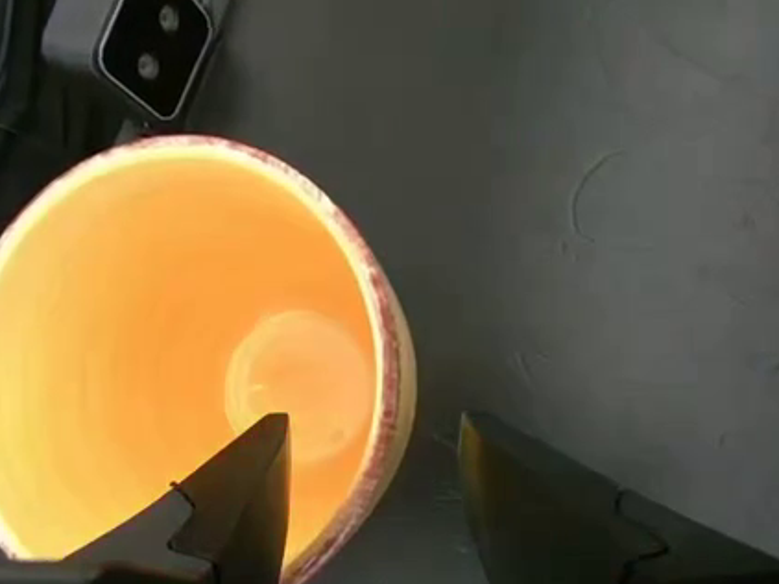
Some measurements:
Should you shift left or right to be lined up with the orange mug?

left

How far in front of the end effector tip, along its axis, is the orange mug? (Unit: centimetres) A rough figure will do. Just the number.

5

